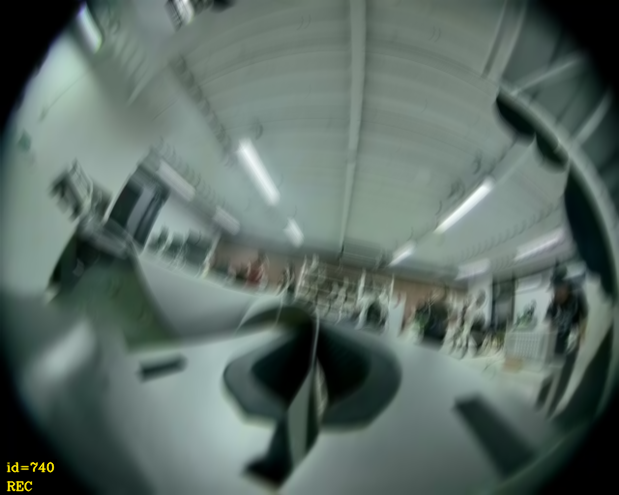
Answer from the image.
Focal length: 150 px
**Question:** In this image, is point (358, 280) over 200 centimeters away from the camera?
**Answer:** Yep

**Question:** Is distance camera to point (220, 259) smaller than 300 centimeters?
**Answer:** Nope

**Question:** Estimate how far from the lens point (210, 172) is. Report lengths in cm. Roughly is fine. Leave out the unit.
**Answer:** 270

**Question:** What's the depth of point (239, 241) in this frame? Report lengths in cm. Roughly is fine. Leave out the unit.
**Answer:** 574

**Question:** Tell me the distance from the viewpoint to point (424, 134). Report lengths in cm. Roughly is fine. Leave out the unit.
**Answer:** 113

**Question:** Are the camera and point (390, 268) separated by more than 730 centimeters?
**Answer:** Nope

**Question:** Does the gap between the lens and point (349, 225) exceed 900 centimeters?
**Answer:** Nope

